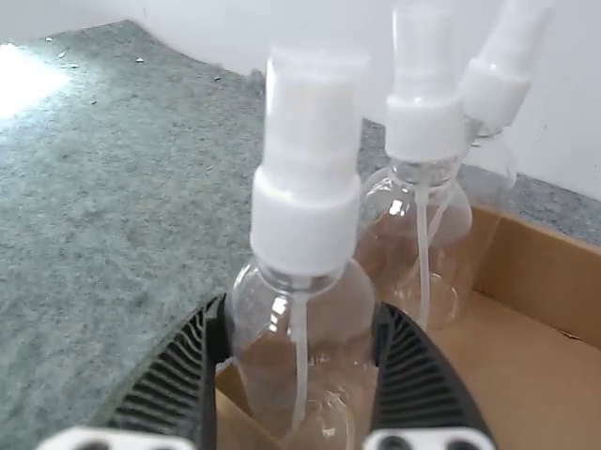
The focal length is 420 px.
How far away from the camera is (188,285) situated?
28.4 cm

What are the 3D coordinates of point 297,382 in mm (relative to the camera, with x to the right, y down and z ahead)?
(-3, 43, 116)

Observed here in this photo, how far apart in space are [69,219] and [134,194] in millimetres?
52

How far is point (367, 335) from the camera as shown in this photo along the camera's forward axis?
0.115 m

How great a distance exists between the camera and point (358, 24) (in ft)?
1.529

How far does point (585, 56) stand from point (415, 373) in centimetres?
37.7

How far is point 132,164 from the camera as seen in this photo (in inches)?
15.10

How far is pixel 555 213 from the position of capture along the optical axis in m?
0.394

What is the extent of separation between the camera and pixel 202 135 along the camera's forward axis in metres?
0.423

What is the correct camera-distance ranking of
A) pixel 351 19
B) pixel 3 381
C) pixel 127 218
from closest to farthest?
pixel 3 381
pixel 127 218
pixel 351 19

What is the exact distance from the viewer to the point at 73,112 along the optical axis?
0.447 m

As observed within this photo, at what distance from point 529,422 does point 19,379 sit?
0.270m

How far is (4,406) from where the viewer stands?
211 millimetres

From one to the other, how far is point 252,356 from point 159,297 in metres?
0.181

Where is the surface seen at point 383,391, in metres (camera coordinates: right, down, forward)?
(0.016, 0.036, 0.092)

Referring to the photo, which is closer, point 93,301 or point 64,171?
point 93,301

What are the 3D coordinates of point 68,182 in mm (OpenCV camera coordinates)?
(-205, -37, 361)

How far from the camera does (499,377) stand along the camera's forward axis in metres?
0.243

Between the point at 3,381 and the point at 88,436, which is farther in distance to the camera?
the point at 3,381

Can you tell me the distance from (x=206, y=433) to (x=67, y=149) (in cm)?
39.0

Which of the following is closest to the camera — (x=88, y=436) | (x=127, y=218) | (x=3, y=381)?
(x=88, y=436)

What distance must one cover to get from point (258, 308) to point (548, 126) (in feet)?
1.304
